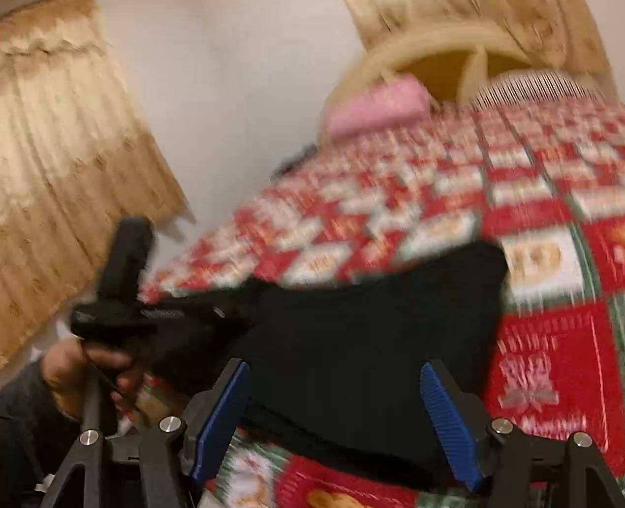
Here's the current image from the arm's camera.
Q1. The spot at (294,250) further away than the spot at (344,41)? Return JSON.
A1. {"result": false}

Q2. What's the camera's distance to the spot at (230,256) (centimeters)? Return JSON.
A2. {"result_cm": 60.5}

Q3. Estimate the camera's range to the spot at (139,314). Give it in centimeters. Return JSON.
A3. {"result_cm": 20.3}

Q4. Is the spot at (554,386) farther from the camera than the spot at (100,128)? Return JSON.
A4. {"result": false}

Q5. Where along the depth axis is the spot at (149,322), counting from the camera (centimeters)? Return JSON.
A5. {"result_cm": 20.7}

